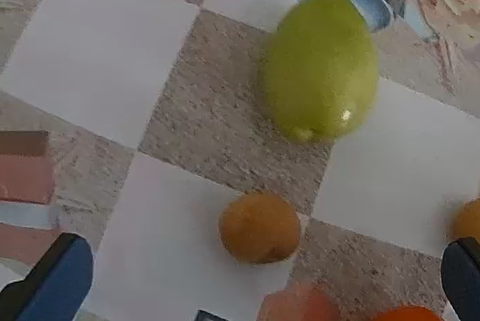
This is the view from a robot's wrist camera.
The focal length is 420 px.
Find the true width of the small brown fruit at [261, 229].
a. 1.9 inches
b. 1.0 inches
b
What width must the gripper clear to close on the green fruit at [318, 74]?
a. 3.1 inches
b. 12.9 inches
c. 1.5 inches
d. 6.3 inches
c
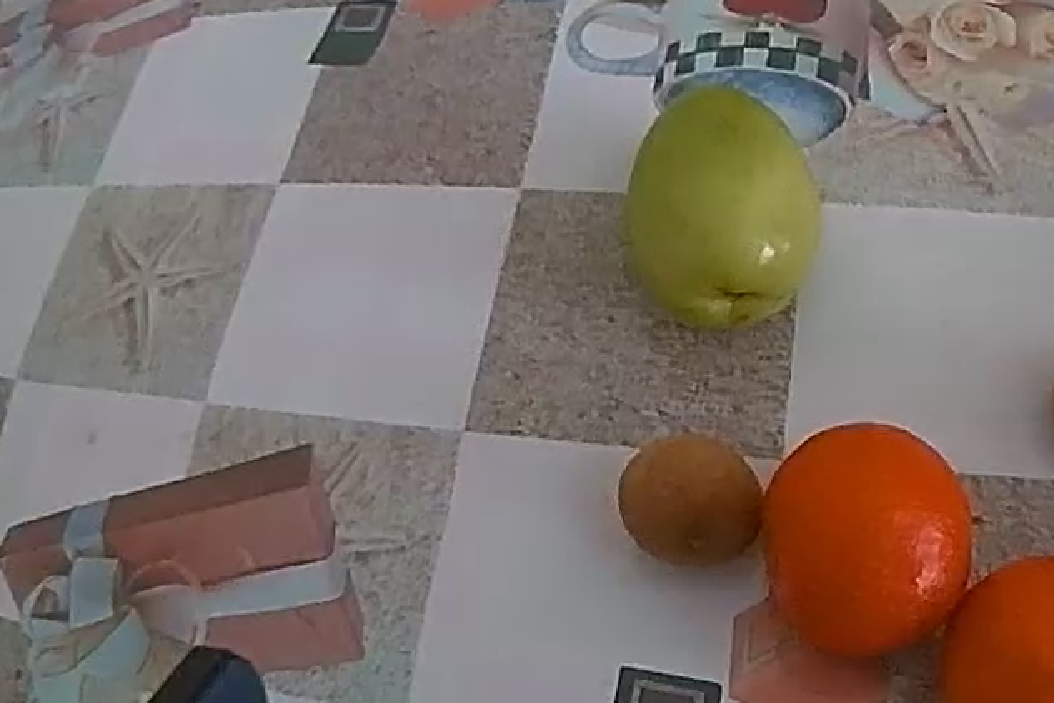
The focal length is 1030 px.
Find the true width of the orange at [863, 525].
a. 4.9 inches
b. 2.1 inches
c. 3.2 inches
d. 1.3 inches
d
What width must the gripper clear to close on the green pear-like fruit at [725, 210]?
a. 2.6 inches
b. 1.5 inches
b
